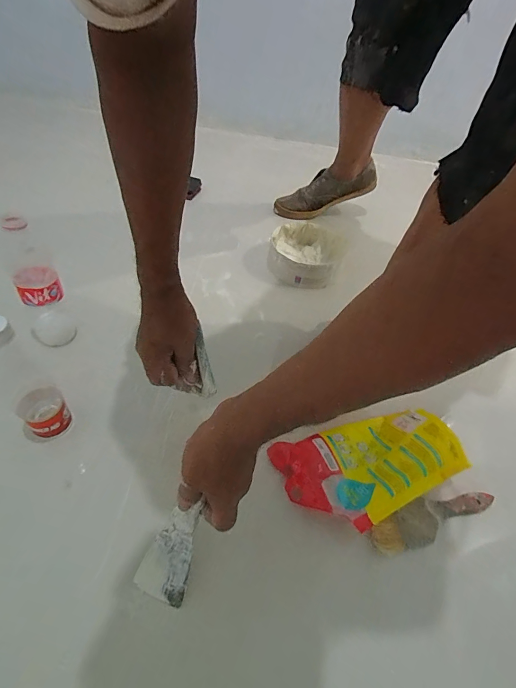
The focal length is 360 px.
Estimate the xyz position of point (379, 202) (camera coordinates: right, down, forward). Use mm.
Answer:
(365, -426, 1075)

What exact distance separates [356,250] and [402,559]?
2.816 ft

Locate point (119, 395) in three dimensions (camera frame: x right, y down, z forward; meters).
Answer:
(-0.223, 0.083, 0.575)

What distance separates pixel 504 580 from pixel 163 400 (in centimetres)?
181.5

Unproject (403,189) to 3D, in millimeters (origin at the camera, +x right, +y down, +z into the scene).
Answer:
(428, -454, 1054)

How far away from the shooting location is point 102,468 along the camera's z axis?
50.2 centimetres

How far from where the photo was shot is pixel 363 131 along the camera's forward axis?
814mm

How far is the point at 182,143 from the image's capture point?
0.390m

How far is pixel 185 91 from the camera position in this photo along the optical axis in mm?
368

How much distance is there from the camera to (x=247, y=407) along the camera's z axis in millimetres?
319

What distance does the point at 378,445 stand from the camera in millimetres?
541

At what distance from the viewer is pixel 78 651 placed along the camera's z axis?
14.86 inches

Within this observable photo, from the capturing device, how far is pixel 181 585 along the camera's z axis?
1.306ft

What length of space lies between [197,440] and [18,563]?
0.286 metres

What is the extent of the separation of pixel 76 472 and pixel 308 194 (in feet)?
2.905

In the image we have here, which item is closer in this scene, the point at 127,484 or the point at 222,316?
the point at 127,484

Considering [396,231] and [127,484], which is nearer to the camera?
[127,484]

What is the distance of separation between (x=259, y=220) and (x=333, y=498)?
790mm

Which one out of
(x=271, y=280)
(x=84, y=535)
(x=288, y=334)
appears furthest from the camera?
(x=271, y=280)

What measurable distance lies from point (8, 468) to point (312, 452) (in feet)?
1.343

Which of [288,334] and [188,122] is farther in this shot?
[288,334]

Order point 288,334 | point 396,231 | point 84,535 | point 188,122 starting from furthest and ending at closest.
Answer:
point 396,231
point 288,334
point 84,535
point 188,122

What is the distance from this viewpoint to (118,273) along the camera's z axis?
28.67 inches
